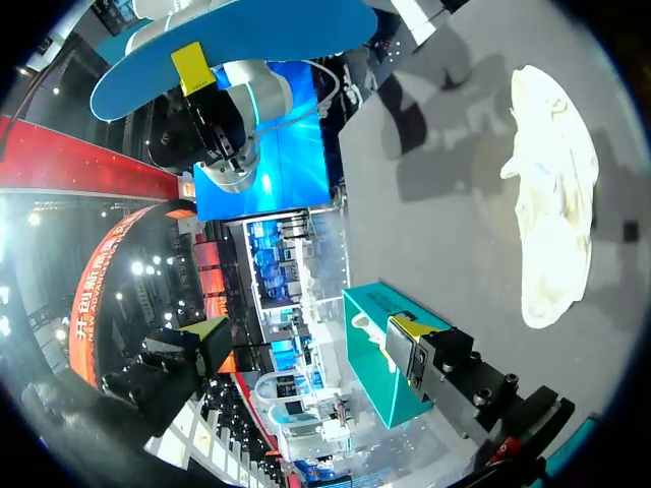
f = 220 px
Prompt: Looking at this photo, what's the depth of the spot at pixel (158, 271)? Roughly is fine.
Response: Roughly 4.8 m.

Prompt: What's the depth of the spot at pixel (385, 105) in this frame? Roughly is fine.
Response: That's 0.5 m.

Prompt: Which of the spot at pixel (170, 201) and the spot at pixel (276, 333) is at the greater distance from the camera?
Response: The spot at pixel (276, 333), by depth.

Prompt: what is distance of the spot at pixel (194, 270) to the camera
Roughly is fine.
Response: About 6.3 m.

